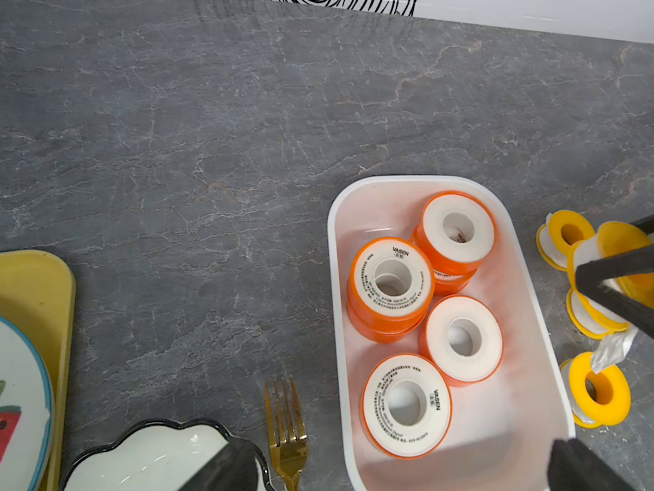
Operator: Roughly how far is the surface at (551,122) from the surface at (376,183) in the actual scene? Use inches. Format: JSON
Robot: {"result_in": 12.4}
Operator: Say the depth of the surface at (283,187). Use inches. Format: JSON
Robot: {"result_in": 15.4}
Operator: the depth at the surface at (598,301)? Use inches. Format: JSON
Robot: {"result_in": 7.2}
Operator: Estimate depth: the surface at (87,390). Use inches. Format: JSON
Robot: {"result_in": 12.1}
